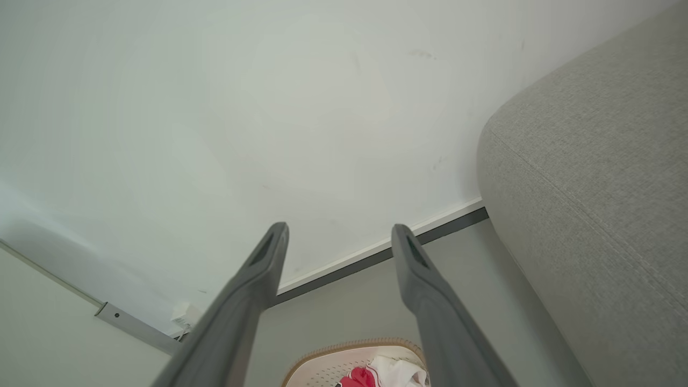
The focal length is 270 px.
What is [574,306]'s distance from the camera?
0.23 meters

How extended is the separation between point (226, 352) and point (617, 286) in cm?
26.1

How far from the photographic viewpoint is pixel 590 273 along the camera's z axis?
204 millimetres

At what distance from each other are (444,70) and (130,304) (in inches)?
49.88

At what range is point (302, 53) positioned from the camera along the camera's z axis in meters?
0.46

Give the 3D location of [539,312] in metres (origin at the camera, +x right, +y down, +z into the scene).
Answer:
(0.359, 0.180, 0.461)

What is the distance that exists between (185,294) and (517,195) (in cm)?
102.2

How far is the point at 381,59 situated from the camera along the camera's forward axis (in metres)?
0.47

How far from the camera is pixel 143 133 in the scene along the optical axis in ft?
1.84

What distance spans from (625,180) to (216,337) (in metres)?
0.29

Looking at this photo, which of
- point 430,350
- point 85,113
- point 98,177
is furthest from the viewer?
point 98,177

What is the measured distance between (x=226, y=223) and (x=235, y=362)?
70.9cm

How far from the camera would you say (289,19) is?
1.422 ft

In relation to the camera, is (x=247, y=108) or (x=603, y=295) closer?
(x=603, y=295)

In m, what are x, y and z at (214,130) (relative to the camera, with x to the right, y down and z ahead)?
(-0.277, -0.180, 0.554)

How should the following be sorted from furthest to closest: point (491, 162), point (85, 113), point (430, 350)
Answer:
point (85, 113) > point (491, 162) > point (430, 350)

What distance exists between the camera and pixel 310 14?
1.407ft

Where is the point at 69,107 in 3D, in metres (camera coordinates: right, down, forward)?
(-0.591, -0.231, 0.527)

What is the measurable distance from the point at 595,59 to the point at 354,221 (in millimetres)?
529

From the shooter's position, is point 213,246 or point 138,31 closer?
point 138,31

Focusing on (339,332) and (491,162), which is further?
(339,332)

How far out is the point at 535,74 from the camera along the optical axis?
0.47 metres

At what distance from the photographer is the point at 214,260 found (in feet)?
2.62
